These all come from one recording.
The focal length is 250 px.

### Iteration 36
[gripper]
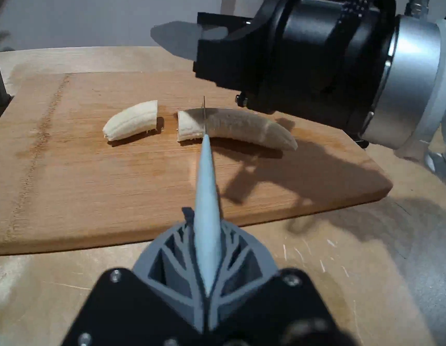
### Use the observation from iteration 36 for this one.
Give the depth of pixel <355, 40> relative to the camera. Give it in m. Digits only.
0.115

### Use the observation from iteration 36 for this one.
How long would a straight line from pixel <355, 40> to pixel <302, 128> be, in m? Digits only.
0.172


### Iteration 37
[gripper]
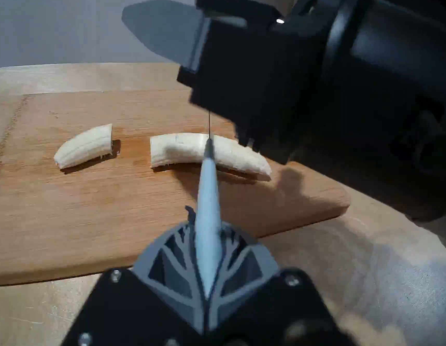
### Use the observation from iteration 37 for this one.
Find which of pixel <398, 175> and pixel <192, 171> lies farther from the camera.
pixel <192, 171>

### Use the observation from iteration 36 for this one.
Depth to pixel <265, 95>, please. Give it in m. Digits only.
0.149

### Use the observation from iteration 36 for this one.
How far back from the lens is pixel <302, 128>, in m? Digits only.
0.285

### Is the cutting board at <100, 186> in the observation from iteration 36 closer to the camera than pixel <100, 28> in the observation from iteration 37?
yes

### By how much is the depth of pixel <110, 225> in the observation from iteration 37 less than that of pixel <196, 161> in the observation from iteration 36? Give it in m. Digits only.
0.041

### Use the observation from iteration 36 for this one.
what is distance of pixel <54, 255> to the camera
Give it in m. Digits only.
0.151

